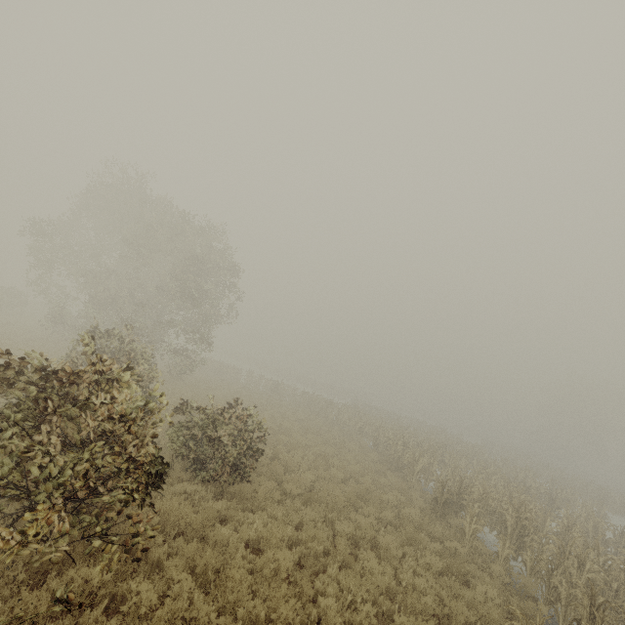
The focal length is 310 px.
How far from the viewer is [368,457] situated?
18.7 metres

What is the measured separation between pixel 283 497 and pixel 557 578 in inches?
311

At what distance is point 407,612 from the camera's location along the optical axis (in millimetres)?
6434

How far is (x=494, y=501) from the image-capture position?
43.2 ft

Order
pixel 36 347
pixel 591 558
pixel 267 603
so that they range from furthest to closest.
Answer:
1. pixel 36 347
2. pixel 591 558
3. pixel 267 603

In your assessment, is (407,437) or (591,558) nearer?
(591,558)

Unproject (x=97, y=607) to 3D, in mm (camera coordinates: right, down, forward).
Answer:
(-3093, 4243, 4488)

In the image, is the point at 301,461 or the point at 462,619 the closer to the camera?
the point at 462,619

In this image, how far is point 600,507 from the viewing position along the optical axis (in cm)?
2111

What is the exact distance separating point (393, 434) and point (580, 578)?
13.8 meters

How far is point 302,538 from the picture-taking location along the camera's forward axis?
8.05 metres

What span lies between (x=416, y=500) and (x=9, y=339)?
23991 mm

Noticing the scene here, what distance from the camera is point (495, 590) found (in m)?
7.80

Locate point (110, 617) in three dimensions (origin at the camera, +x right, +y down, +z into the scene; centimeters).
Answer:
(-310, 468, 480)

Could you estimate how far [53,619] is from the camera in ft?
14.8

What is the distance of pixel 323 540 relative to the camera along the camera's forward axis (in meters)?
8.19

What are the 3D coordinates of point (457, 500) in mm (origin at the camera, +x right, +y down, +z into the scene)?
(6265, 8121, 13500)

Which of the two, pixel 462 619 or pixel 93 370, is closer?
pixel 93 370

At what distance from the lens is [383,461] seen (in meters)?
17.9

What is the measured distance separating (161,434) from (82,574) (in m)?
7.91

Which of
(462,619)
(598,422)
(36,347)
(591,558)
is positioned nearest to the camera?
(462,619)
